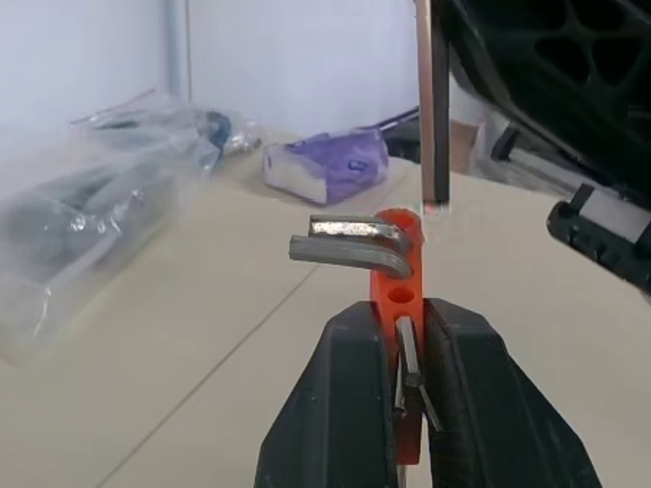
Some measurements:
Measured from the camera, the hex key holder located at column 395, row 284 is 9.2 centimetres away.
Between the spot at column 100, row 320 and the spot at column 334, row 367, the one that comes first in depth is the spot at column 334, row 367.
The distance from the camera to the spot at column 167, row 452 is 29.5 centimetres.
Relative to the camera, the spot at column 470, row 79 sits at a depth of 8.3 centimetres.
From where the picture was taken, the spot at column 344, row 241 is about 9.4 centimetres away.
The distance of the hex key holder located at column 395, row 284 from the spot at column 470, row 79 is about 3.3 centimetres.
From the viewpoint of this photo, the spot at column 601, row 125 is 8.1 centimetres away.
